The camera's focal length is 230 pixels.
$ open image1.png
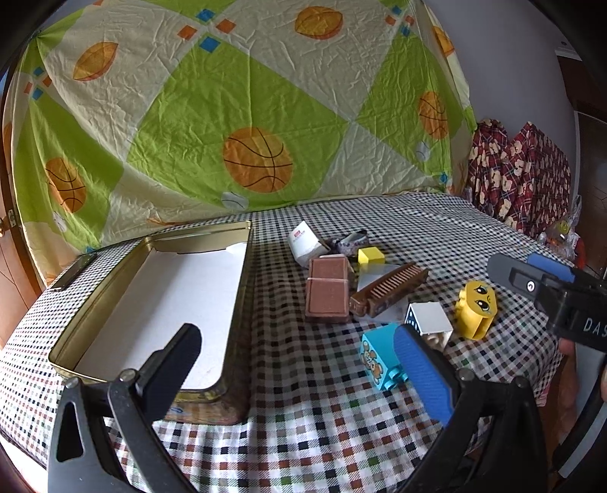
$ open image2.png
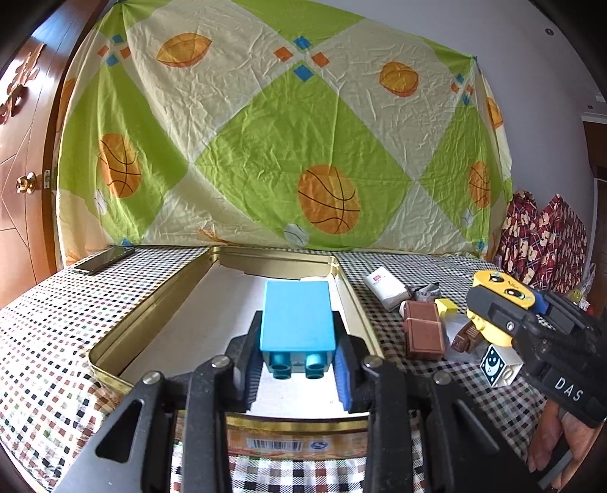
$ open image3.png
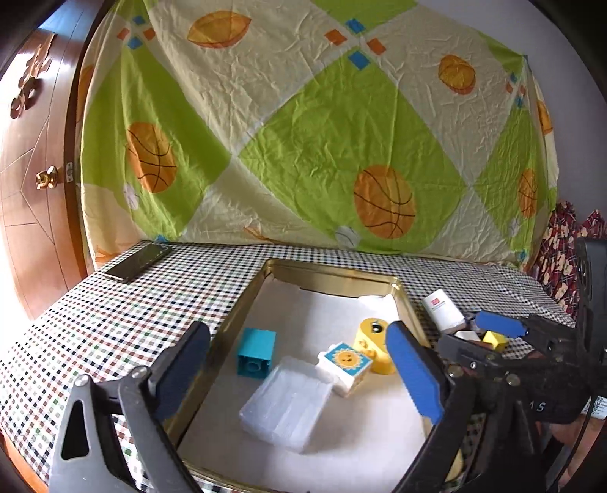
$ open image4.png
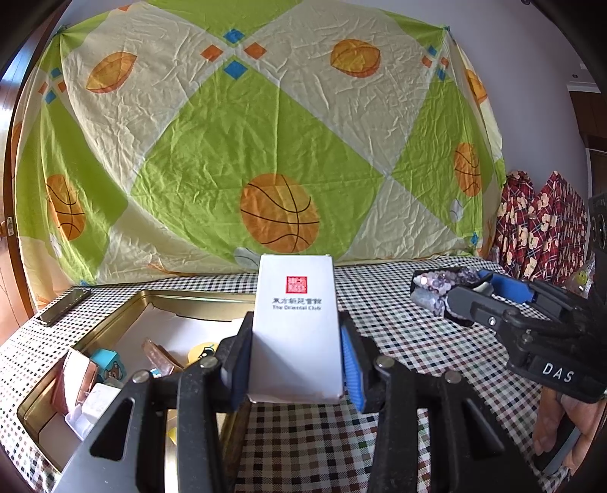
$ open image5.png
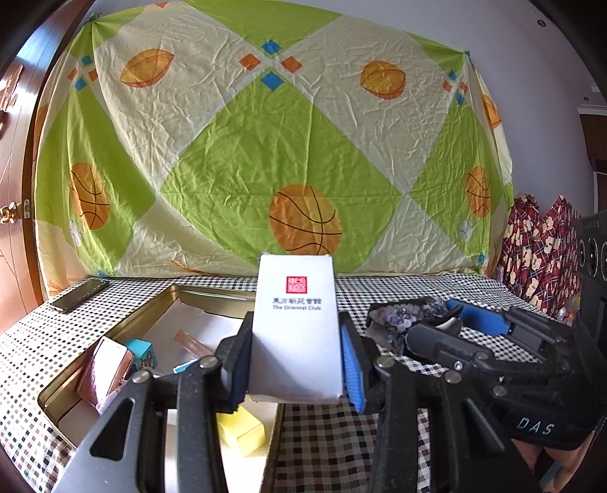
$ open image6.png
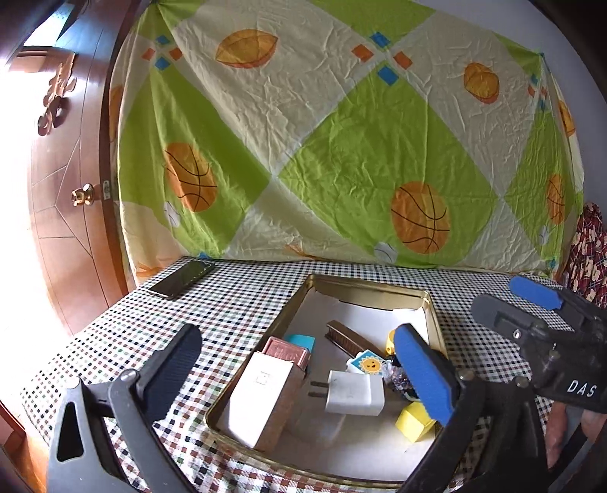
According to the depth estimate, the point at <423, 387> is 7.3 centimetres from the camera.
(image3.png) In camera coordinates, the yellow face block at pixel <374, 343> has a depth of 20.9 centimetres.
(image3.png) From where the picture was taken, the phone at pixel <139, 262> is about 37.7 centimetres away.
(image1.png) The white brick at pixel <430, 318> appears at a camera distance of 16.7 centimetres.
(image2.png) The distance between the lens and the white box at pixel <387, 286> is 31.0 centimetres.
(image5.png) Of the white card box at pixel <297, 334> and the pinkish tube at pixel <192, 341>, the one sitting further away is the pinkish tube.
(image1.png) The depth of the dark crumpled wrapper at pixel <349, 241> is 30.5 centimetres.
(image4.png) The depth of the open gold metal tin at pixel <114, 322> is 21.5 centimetres.
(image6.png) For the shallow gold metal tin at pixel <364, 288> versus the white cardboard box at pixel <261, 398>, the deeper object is the shallow gold metal tin.
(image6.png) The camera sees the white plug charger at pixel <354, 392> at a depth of 16.0 centimetres.
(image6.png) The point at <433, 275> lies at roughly 47.2 centimetres from the camera.
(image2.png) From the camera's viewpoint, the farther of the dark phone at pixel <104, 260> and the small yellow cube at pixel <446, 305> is the dark phone.
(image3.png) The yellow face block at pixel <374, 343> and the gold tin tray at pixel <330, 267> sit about 15.0 centimetres from each other.
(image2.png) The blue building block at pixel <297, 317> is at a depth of 9.8 centimetres.
